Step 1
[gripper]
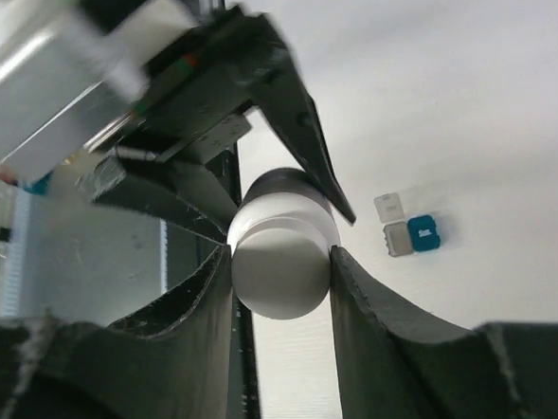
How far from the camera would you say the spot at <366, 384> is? 7.2 centimeters
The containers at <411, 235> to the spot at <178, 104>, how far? 34.2 centimeters
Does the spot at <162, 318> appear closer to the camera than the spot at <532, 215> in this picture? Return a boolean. true
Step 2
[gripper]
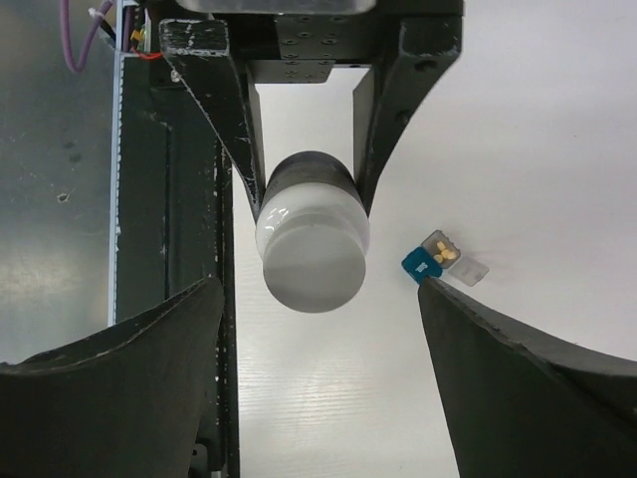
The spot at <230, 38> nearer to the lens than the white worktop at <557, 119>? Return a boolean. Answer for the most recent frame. true
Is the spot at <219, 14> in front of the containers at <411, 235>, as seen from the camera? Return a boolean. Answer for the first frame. true
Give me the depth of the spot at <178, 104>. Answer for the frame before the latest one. 14.7 centimeters
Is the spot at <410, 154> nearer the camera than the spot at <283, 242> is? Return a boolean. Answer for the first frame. false
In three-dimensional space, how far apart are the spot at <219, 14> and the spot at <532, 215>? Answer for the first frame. 40.2 centimeters
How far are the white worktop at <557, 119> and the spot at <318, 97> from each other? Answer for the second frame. 28.6 centimeters
